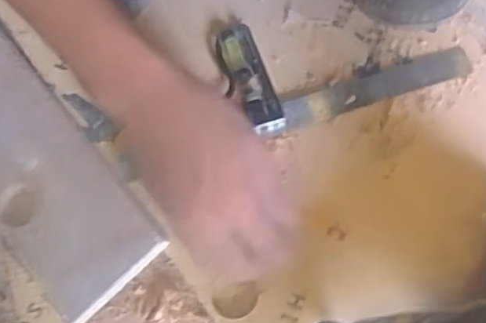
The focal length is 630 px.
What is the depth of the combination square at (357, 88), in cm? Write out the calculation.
Endpoints: (213, 43), (470, 72)
True span ≈ 22.1 cm
Span in the image = √((470 - 213)² + (72 - 43)²) = 259 px
Depth = focal length · true span / span in the image = 630 · 22.1 / 259 = 53.8 cm
